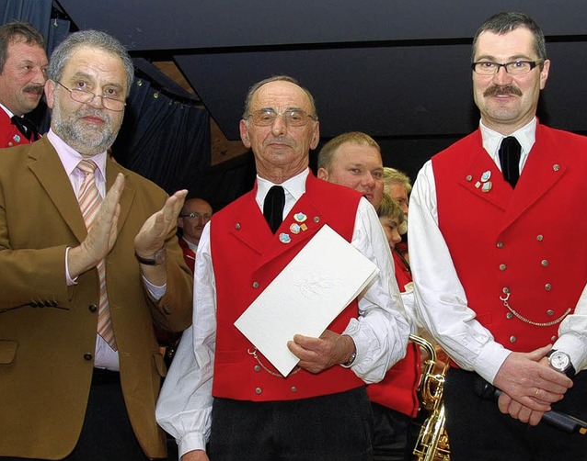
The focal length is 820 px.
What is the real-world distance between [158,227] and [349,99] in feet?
14.8

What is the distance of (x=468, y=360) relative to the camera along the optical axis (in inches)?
88.4

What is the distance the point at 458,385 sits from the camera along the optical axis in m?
2.35

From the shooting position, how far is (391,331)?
2.45 m

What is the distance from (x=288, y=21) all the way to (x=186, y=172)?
6.66ft

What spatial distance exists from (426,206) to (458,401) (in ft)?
1.90

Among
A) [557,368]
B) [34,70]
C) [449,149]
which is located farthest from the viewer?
[34,70]

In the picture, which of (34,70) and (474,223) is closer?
(474,223)

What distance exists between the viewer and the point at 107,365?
2.44 metres

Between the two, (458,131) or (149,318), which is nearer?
(149,318)

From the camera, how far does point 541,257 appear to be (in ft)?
7.48

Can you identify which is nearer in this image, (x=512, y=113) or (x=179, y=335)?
(x=512, y=113)

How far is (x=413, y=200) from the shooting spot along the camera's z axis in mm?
2506

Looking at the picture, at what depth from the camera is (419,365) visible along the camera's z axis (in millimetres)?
3477

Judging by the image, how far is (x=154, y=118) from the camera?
6.29m

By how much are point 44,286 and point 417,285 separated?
1.06 m

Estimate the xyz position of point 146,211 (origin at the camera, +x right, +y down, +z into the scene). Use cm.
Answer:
(-48, -6, 266)

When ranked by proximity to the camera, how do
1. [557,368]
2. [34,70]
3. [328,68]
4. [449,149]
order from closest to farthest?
[557,368] < [449,149] < [34,70] < [328,68]

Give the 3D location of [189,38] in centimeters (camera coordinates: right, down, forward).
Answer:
(-70, -131, 557)

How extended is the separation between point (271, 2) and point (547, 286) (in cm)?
343

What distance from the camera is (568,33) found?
213 inches

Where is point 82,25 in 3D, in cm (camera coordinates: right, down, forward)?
(-139, -135, 538)

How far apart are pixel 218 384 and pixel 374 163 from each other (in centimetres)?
166
